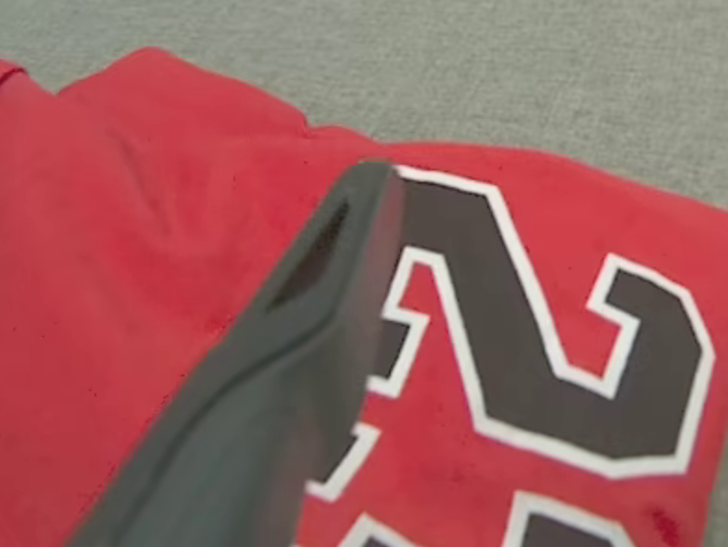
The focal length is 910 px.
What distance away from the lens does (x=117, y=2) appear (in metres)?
0.33

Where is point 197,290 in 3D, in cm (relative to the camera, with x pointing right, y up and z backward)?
(-2.9, -0.2, -17.6)

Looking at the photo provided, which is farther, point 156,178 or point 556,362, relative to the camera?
point 156,178

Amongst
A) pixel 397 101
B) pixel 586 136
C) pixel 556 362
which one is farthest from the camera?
pixel 397 101

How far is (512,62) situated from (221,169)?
3.74 inches

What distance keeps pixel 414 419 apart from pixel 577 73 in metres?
0.12

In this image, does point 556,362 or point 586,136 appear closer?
point 556,362

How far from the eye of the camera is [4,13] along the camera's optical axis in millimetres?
350

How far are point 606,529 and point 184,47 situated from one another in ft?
0.71

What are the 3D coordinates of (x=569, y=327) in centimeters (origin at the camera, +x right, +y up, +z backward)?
(3.5, -0.9, -15.4)

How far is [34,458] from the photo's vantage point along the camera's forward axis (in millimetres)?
161

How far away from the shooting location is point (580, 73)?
23.9 centimetres

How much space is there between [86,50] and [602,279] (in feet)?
0.71

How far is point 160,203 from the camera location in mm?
190

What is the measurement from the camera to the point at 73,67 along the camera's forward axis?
0.31 metres

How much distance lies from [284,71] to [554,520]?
17.4 cm

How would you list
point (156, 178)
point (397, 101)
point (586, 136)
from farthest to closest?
point (397, 101)
point (586, 136)
point (156, 178)

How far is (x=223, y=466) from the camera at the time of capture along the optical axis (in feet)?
0.25

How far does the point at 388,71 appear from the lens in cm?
26.2

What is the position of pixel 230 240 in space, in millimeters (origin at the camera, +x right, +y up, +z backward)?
(-25, 7, -183)

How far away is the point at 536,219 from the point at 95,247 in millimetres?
79

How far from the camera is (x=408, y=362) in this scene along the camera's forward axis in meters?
0.16
